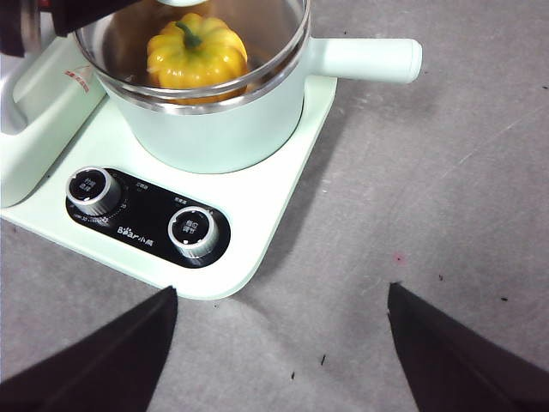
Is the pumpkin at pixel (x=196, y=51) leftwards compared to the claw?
yep
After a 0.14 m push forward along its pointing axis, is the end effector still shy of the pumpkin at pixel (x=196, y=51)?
yep
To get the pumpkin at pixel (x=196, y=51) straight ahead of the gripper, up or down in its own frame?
up
